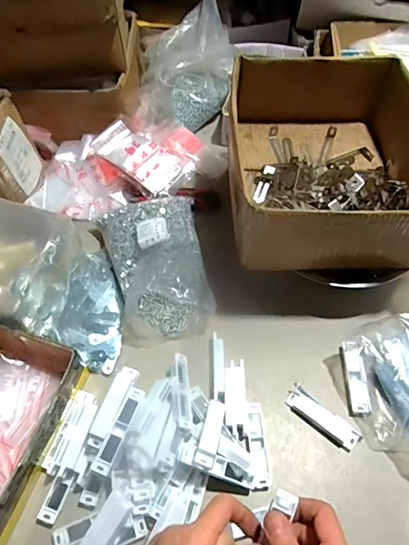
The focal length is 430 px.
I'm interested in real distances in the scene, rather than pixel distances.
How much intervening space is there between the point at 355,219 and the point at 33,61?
1.858ft

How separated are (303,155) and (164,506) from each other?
0.54 meters

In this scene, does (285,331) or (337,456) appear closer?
(337,456)

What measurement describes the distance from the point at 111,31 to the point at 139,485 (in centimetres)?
64.9

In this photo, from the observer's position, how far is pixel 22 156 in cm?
68.0

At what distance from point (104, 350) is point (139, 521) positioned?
205 millimetres

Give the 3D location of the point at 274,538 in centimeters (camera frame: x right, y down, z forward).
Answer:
(5.7, 21.6, 34.9)

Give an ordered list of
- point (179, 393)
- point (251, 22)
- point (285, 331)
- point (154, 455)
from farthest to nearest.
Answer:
point (251, 22), point (285, 331), point (179, 393), point (154, 455)

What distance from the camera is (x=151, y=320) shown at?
0.61 metres

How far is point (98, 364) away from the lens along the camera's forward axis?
22.38 inches

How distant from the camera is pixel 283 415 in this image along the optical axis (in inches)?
21.29

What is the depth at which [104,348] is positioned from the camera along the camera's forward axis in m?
0.57

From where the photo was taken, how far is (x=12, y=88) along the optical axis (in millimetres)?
709

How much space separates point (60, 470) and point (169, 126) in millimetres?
590

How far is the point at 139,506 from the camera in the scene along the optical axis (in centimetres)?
45.9

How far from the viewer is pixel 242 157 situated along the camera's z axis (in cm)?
68.4

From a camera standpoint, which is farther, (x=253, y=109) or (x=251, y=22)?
(x=251, y=22)

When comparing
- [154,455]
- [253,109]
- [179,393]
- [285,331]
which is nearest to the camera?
[154,455]

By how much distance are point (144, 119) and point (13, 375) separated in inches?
19.82

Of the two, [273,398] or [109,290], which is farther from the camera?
[109,290]

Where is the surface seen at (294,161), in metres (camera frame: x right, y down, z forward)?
(0.137, -0.170, 0.659)

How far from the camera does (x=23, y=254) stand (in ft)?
1.86

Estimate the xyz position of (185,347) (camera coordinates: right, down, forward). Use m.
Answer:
(-0.026, 0.104, 0.593)
